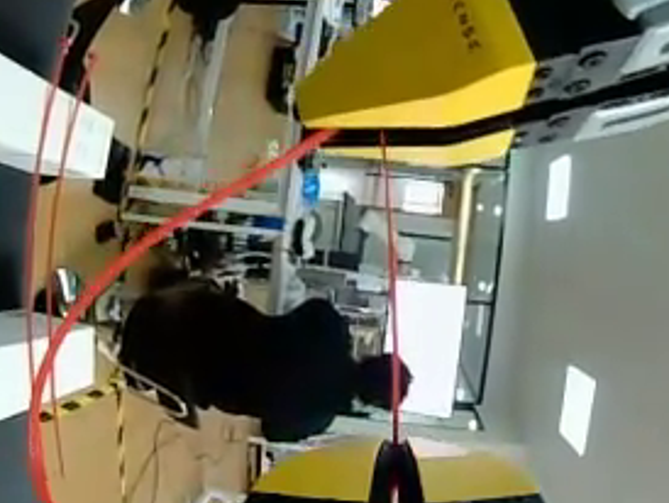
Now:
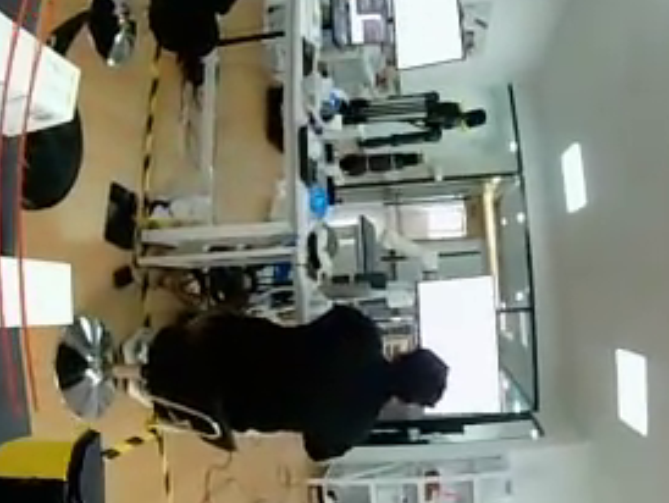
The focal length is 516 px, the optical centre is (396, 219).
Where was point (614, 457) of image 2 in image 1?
[546, 467]
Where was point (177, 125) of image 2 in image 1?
[180, 78]
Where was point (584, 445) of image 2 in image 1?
[520, 449]
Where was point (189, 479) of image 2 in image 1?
[140, 433]
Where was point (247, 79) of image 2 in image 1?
[258, 40]
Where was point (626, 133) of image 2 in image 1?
[620, 161]
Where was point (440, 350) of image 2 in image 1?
[403, 349]
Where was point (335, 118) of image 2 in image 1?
hidden
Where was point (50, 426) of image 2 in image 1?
hidden
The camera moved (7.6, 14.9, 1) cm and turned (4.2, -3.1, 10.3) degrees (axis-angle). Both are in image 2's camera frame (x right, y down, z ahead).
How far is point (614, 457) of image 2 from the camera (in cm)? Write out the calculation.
Same point in image 1: (546, 467)
Lens distortion: too large to triangulate
Estimated depth ~ 364.8 cm
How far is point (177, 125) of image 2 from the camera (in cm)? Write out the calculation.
Same point in image 1: (180, 78)
Lens distortion: too large to triangulate
Estimated depth ~ 243.0 cm
